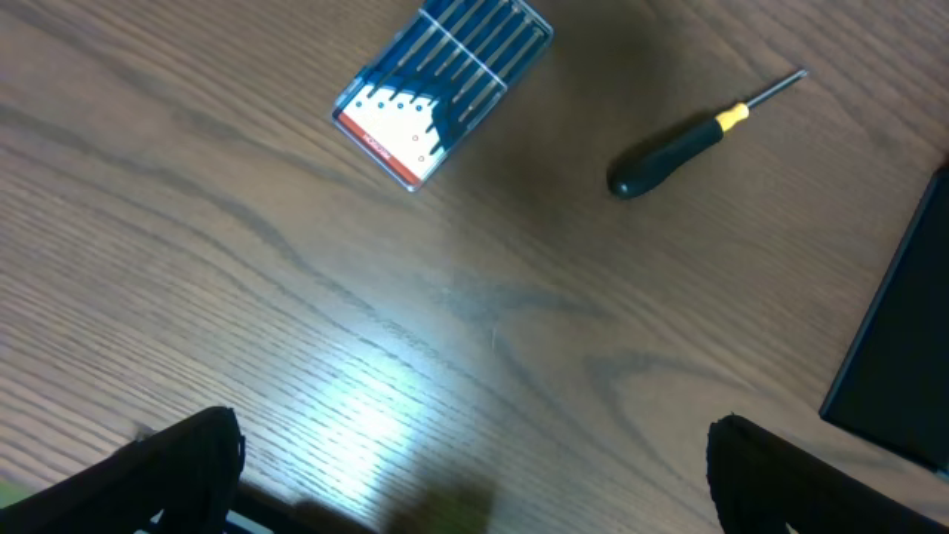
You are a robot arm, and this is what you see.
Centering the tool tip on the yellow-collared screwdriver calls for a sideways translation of 97mm to the right.
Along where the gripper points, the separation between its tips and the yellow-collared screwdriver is 213mm.
